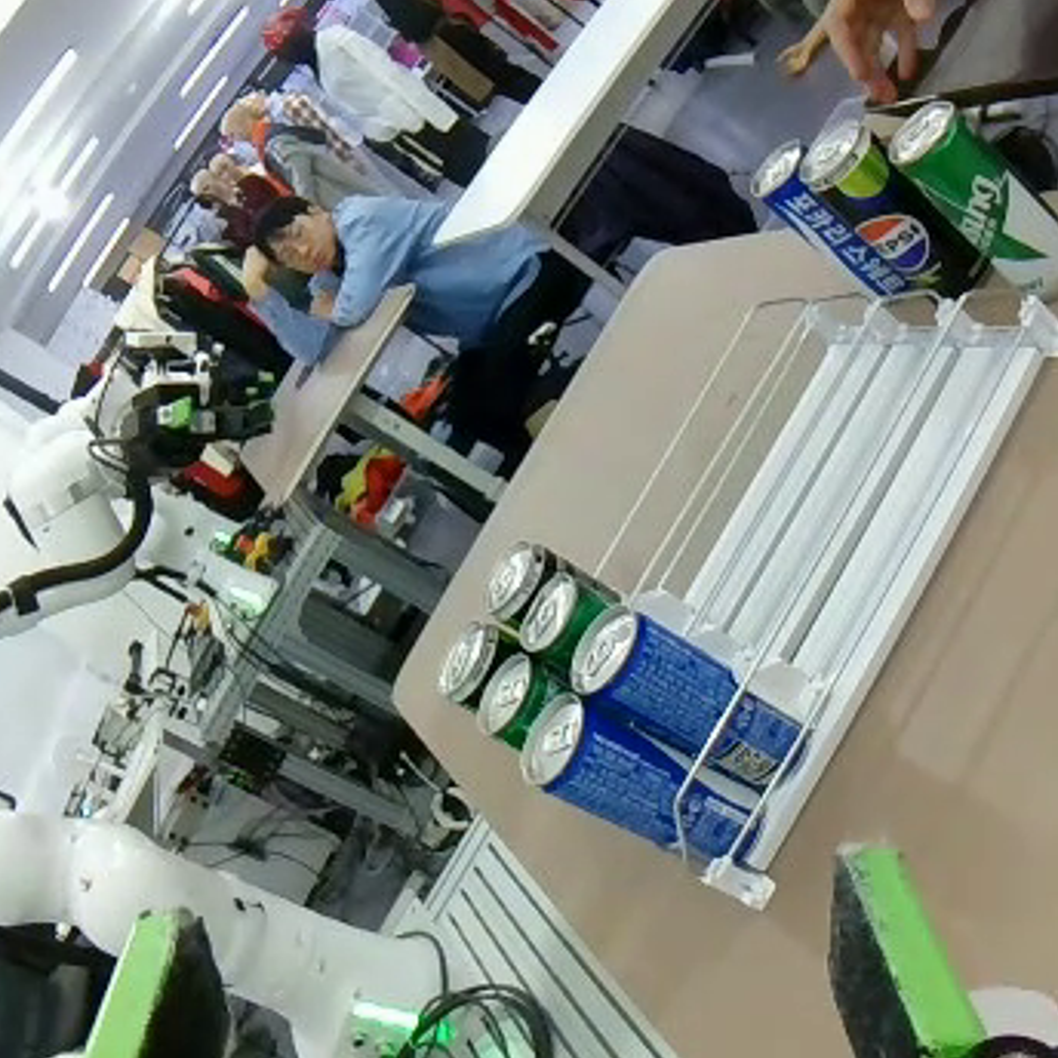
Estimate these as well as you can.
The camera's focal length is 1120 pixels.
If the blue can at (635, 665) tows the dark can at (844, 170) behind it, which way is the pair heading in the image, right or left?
Left
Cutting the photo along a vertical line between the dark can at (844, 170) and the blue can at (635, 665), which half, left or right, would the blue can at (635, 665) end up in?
Left
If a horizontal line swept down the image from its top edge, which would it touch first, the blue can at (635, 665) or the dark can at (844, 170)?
The dark can
